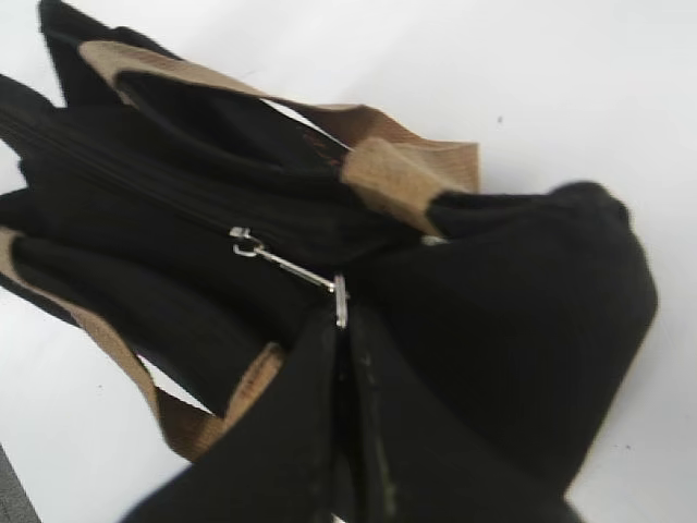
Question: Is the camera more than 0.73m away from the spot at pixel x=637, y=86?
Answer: no

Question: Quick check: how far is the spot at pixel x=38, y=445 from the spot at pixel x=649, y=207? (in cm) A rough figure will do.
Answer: roughly 42cm

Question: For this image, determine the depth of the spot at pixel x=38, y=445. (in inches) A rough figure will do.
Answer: Its depth is about 15in.

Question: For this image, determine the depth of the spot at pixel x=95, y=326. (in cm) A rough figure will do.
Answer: The depth is 21cm.

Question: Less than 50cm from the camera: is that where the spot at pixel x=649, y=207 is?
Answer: yes

